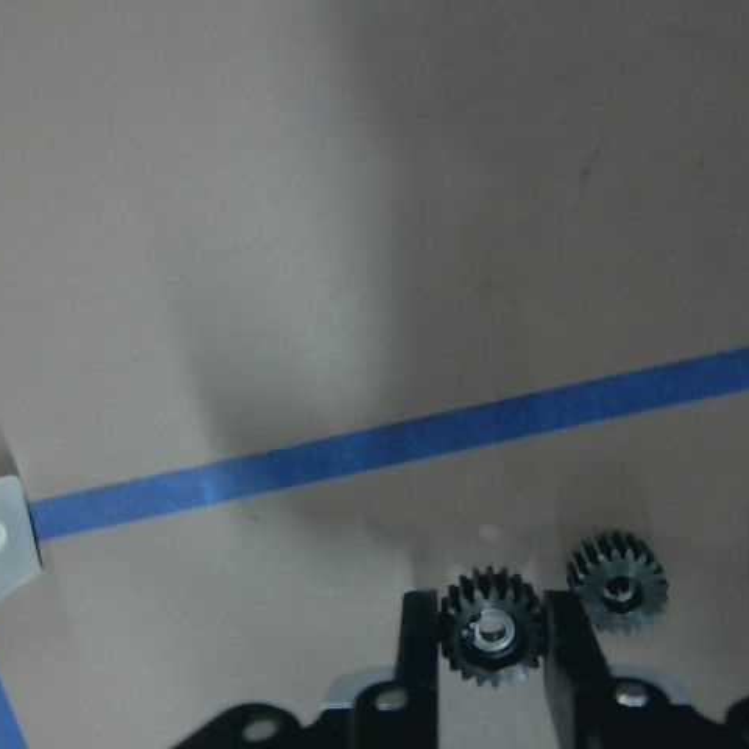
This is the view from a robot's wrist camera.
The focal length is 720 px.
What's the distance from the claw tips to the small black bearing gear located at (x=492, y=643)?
1.5 centimetres
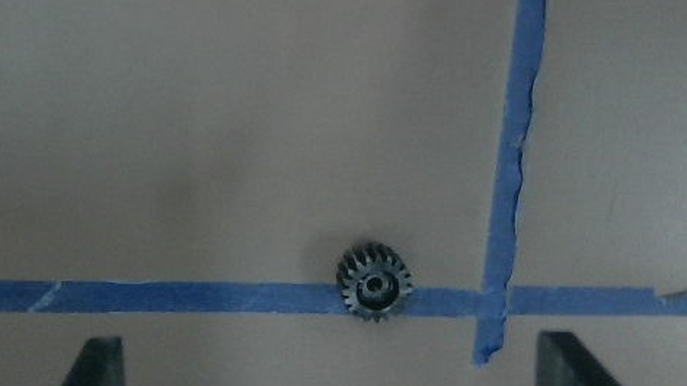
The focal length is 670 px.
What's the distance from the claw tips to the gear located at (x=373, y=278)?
4.6 centimetres
